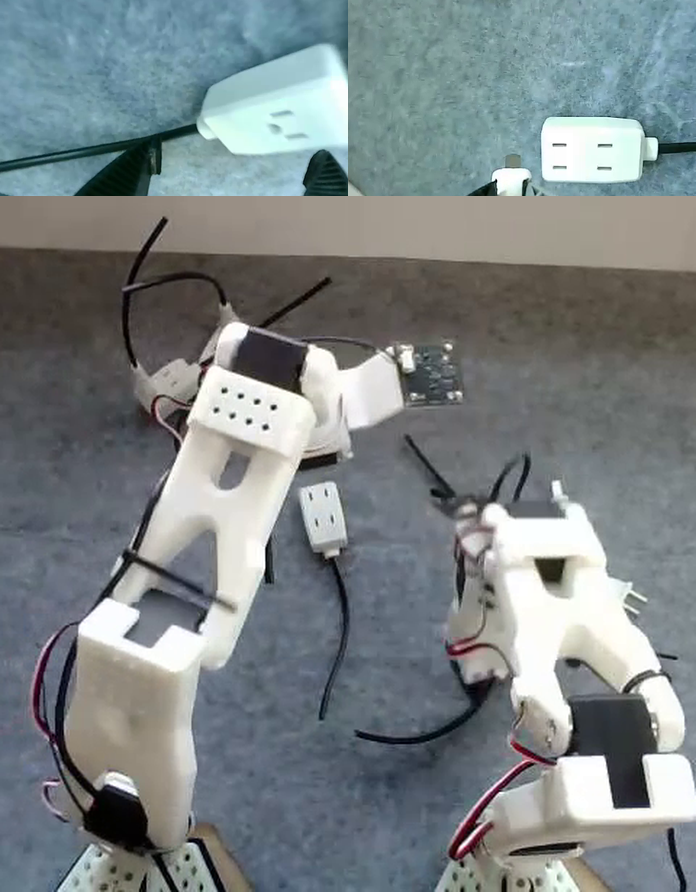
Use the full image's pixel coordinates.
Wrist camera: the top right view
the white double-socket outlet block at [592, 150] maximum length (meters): 0.057
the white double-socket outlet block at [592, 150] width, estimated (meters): 0.034
